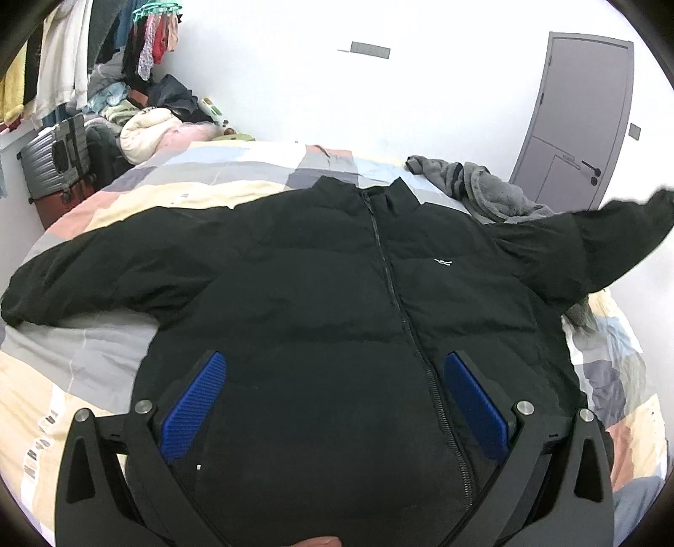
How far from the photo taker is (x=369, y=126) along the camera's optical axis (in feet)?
5.116

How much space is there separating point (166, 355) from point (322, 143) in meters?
1.778

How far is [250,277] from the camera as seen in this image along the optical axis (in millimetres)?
299

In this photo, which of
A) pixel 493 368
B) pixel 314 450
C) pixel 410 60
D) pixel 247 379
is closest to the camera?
pixel 314 450

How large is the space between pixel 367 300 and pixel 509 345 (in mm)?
198

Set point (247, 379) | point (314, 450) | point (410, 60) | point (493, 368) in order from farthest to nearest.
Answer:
point (410, 60) → point (493, 368) → point (247, 379) → point (314, 450)

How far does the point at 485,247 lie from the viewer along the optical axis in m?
0.402

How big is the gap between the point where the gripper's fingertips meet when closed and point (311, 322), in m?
0.134

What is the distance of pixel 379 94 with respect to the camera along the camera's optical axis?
1397mm

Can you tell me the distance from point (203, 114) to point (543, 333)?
6.601 ft

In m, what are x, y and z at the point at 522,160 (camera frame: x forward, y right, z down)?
(1.528, 1.532, -0.954)

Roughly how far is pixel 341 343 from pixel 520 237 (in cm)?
40.3

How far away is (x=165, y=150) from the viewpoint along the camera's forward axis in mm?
765

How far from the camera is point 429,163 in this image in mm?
780

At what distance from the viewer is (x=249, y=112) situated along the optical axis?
147.6 cm

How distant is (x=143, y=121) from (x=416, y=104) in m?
1.795

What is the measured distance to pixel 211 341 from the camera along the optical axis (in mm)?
233

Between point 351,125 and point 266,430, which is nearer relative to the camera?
point 266,430

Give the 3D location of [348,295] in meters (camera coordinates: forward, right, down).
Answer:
(0.300, 0.017, 0.021)

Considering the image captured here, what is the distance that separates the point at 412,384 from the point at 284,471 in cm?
13.5

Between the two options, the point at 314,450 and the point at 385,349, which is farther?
the point at 385,349

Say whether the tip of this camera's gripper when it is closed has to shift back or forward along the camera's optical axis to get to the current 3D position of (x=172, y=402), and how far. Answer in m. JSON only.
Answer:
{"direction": "back", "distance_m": 0.064}

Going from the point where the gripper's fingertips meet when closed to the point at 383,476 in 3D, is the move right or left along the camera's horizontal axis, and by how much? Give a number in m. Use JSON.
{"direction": "right", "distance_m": 0.037}

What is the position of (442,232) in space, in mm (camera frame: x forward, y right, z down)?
(420, 190, -79)

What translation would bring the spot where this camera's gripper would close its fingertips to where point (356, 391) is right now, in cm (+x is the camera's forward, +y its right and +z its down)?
(7.7, 1.9, 6.4)

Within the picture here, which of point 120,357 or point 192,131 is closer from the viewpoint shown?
point 120,357

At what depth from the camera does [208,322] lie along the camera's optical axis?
0.811ft
